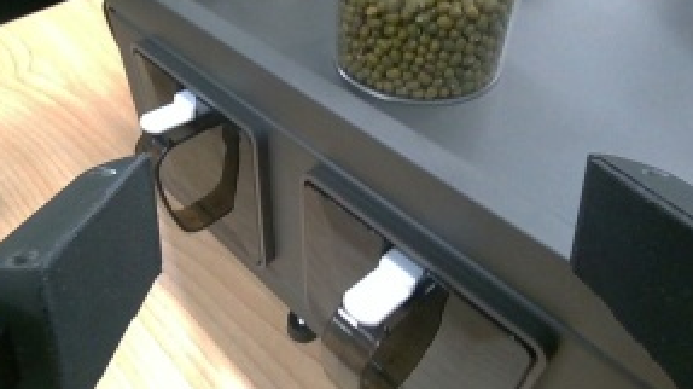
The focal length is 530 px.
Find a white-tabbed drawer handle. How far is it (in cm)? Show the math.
Location: (385, 291)
Opposite edges: (348, 322), (413, 261)
Size in the image = sqrt((413 - 348)^2 + (322 - 261)^2) = 89 px
Physical size ≈ 2.4 cm
Distance from the camera = focal length * physical size / size in the image = 530 * 2.4 / 89 = 14.3 cm
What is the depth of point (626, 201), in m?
0.080
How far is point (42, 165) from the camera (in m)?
0.349
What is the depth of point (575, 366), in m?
0.123
